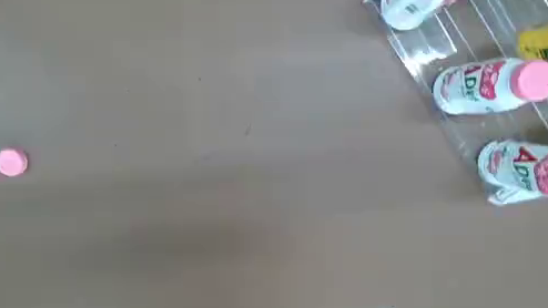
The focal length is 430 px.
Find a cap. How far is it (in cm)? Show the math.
Position in the image: (10, 162)
Endpoints: (11, 149), (11, 176)
Span in pixels = 176 - 149 = 27 px
Real span: about 4.0 cm
Distance from the camera = focal length * real span / span in pixels = 430 * 4.0 / 27 = 63.7 cm
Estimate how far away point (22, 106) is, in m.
0.613
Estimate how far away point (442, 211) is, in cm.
63.4
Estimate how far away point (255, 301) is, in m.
0.651
